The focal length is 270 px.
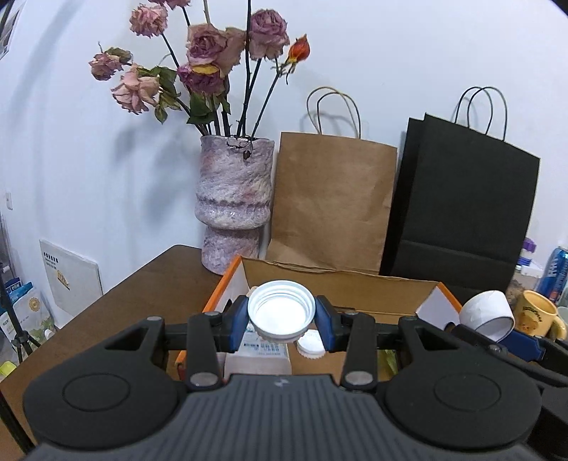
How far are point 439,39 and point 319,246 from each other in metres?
0.490

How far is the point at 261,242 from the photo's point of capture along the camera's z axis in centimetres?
53.4

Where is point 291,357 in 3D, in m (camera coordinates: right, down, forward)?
(0.010, 0.147, 0.300)

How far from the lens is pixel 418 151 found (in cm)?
34.7

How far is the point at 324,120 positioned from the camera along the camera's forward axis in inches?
17.89

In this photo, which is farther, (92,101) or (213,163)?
(92,101)

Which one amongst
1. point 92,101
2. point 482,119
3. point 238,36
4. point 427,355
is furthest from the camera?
point 92,101

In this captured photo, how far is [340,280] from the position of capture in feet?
1.284

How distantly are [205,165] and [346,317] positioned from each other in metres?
0.363

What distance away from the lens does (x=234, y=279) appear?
34.6cm

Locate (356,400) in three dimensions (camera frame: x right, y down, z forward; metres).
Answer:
(0.017, 0.037, 0.051)

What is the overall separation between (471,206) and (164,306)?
50.0 cm

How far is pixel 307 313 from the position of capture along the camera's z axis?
13.0 centimetres

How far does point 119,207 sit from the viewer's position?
60.9 centimetres

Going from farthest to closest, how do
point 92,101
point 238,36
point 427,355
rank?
point 92,101, point 238,36, point 427,355

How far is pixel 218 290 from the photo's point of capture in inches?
11.42

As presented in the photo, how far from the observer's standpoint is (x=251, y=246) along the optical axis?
470mm

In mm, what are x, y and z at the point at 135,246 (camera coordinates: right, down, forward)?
(-398, 27, 635)

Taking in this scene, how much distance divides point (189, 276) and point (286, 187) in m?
0.232

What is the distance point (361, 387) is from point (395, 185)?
1.485 ft

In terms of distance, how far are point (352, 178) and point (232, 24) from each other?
408 millimetres

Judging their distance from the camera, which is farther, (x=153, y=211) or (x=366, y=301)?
(x=153, y=211)

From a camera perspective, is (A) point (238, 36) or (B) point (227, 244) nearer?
(A) point (238, 36)
